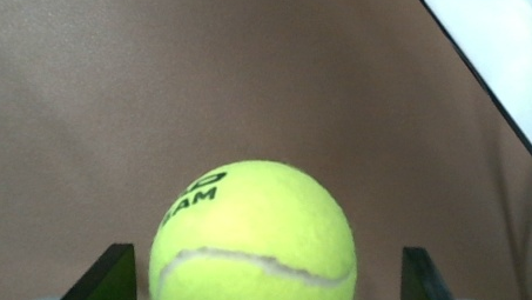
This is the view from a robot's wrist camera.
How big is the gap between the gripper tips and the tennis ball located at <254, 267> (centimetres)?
around 5.1 centimetres
